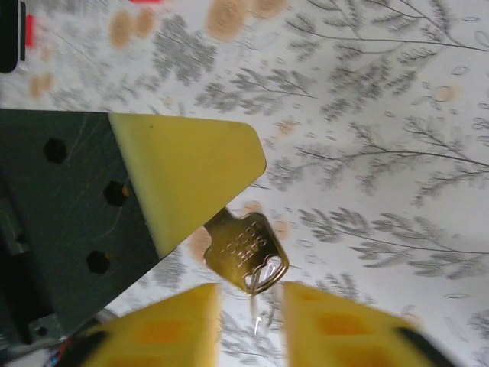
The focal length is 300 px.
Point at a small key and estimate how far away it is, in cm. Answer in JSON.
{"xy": [241, 248], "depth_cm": 9.2}
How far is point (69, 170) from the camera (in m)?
0.068
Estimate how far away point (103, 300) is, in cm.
7.1
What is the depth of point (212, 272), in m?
0.260
